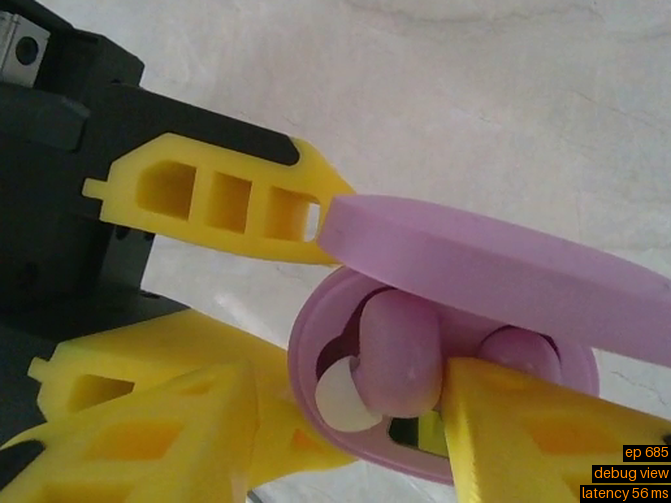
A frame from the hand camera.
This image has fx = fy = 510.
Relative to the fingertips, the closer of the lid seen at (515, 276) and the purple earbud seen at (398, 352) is the purple earbud.
